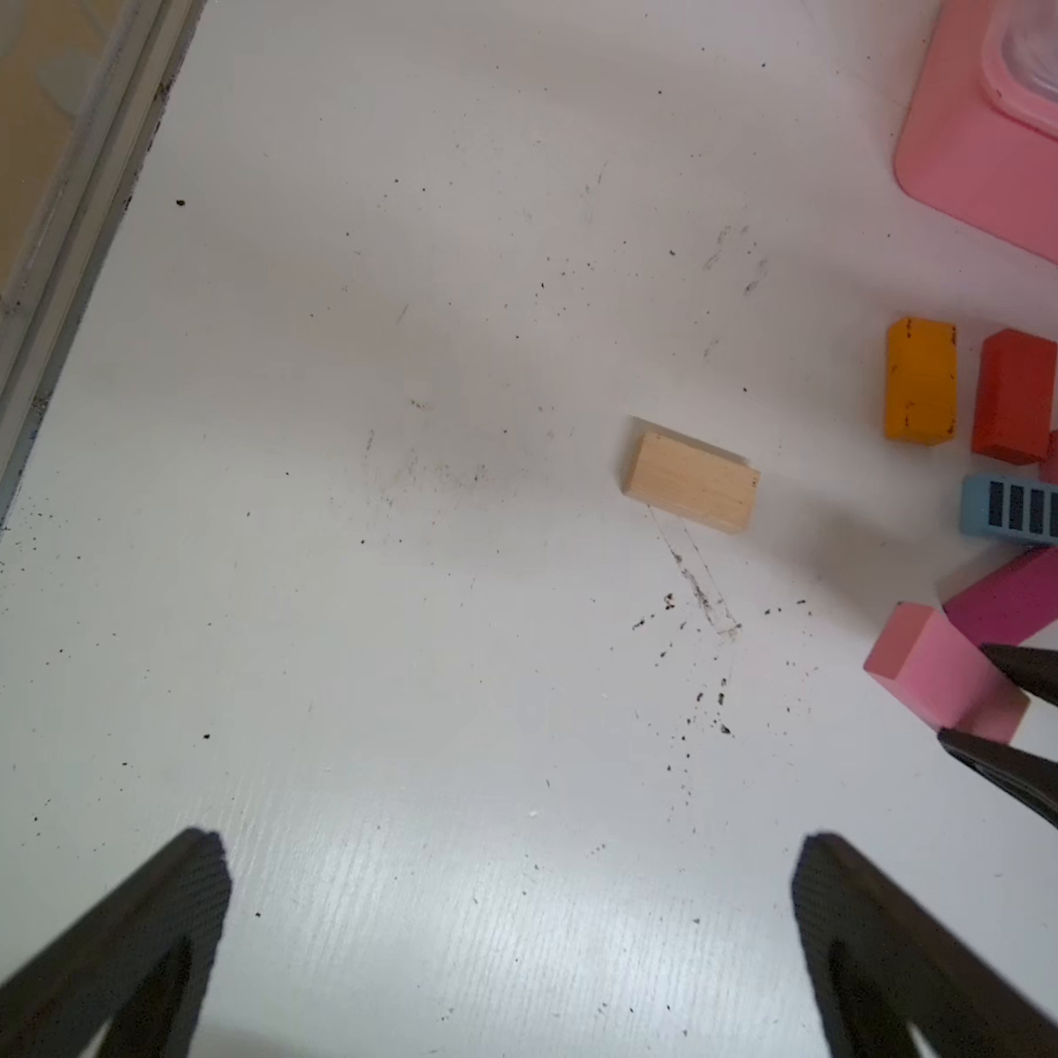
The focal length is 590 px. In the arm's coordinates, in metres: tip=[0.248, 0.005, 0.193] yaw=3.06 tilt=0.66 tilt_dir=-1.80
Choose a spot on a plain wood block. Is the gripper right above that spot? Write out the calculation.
Plain wood block: at (684, 479)
Going straight down, the gripper lands at: (473, 717)
Gap right in the image ≈ 0.098 m
Gap up in the image ≈ 0.102 m
Image right, in the arm's axes = (cos(yaw), sin(yaw)) = (cos(3.06), sin(3.06)) = (-0.997, 0.082)
Image up, in the arm's axes = (-sin(yaw), cos(yaw)) = (-0.082, -0.997)
Move = gap right × image right + gap up × image up = 0.098 × (-0.997, 0.082) + 0.102 × (-0.082, -0.997) = (-0.106, -0.094) m
Goal = tip + move = (0.248, 0.005) + (-0.106, -0.094) = (0.142, -0.089) m
Distance to move = √((-0.106)² + (-0.094)²) = 0.142 m
Lined up (within 0.02 m)? 0.142 ≥ 0.02, so no
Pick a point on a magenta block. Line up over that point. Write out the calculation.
Magenta block: at (1031, 589)
Going straight down, the gripper lands at: (473, 717)
Gap right in the image ≈ 0.267 m
Gap up in the image ≈ 0.054 m
Image right, in the arm's axes = (cos(yaw), sin(yaw)) = (cos(3.06), sin(3.06)) = (-0.997, 0.082)
Image up, in the arm's axes = (-sin(yaw), cos(yaw)) = (-0.082, -0.997)
Move = gap right × image right + gap up × image up = 0.267 × (-0.997, 0.082) + 0.054 × (-0.082, -0.997) = (-0.271, -0.032) m
Goal = tip + move = (0.248, 0.005) + (-0.271, -0.032) = (-0.023, -0.027) m
Distance to move = √((-0.271)² + (-0.032)²) = 0.273 m
Lined up before the move (within 0.02 m)? 0.273 ≥ 0.02, so no
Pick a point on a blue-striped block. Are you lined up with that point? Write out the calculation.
Blue-striped block: at (1013, 509)
Going straight down, the gripper lands at: (473, 717)
Gap right in the image ≈ 0.264 m
Gap up in the image ≈ 0.090 m
Image right, in the arm's axes = (cos(yaw), sin(yaw)) = (cos(3.06), sin(3.06)) = (-0.997, 0.082)
Image up, in the arm's axes = (-sin(yaw), cos(yaw)) = (-0.082, -0.997)
Move = gap right × image right + gap up × image up = 0.264 × (-0.997, 0.082) + 0.090 × (-0.082, -0.997) = (-0.271, -0.068) m
Goal = tip + move = (0.248, 0.005) + (-0.271, -0.068) = (-0.023, -0.063) m
Distance to move = √((-0.271)² + (-0.068)²) = 0.279 m
Lined up (within 0.02 m)? 0.279 ≥ 0.02, so no
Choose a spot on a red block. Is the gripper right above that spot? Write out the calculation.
Red block: at (1019, 358)
Going straight down, the gripper lands at: (473, 717)
Gap right in the image ≈ 0.276 m
Gap up in the image ≈ 0.163 m
Image right, in the arm's axes = (cos(yaw), sin(yaw)) = (cos(3.06), sin(3.06)) = (-0.997, 0.082)
Image up, in the arm's axes = (-sin(yaw), cos(yaw)) = (-0.082, -0.997)
Move = gap right × image right + gap up × image up = 0.276 × (-0.997, 0.082) + 0.163 × (-0.082, -0.997) = (-0.289, -0.140) m
Goal = tip + move = (0.248, 0.005) + (-0.289, -0.140) = (-0.041, -0.135) m
Distance to move = √((-0.289)² + (-0.140)²) = 0.321 m
Lined up (within 0.02 m)? 0.321 ≥ 0.02, so no
